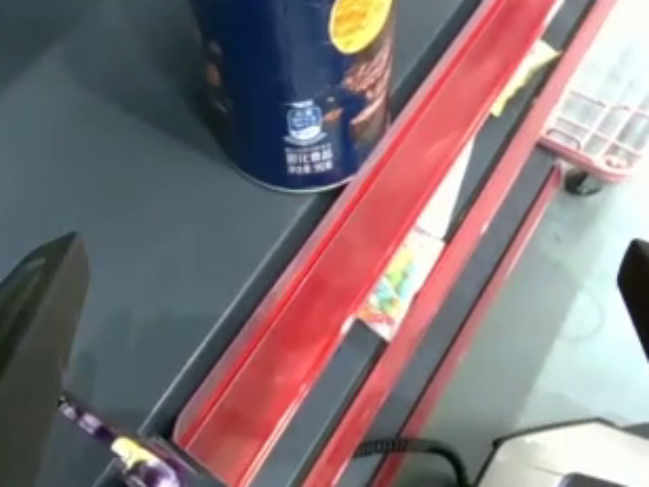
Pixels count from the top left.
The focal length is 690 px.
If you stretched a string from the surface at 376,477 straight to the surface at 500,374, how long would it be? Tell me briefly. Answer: Around 306 mm, point to point.
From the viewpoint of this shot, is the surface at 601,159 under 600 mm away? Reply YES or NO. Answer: NO
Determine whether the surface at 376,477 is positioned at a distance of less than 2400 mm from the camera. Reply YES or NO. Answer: YES
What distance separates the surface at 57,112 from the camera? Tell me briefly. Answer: Roughly 285 mm.
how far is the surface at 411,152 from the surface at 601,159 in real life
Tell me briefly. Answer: Somewhere around 1118 mm.
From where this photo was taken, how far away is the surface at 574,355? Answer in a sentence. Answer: The surface at 574,355 sits about 1205 mm away.
